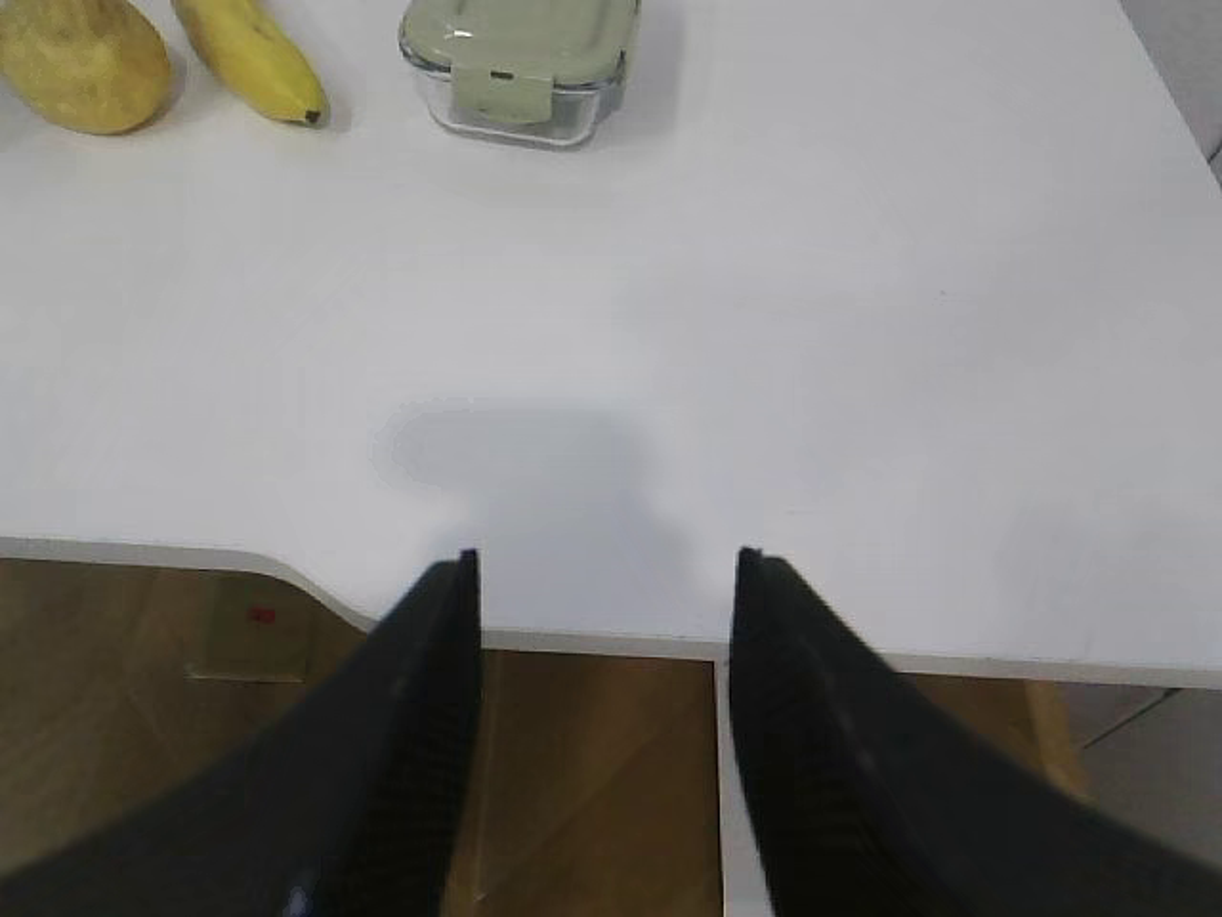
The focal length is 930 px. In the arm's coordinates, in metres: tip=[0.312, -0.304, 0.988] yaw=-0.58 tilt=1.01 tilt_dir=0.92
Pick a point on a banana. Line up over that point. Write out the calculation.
Banana: pixel (235, 37)
Going straight down, the gripper lands at: (526, 857)
Offset right in the image ≈ -0.150 m
Offset up in the image ≈ 0.353 m
Image right, in the arm's axes = (cos(yaw), sin(yaw)) = (cos(-0.58), sin(-0.58)) = (0.836, -0.548)
Image up, in the arm's axes = (-sin(yaw), cos(yaw)) = (0.548, 0.836)
Move = offset right * image right + offset up * image up = -0.150 * (0.836, -0.548) + 0.353 * (0.548, 0.836) = (0.068, 0.377) m
Target = tip + move = (0.312, -0.304) + (0.068, 0.377) = (0.380, 0.073) m
Length of the move = sqrt(0.068^2 + 0.377^2) = 0.383 m
Lined up before the move (within 0.02 m)? 0.383 >= 0.02, so no
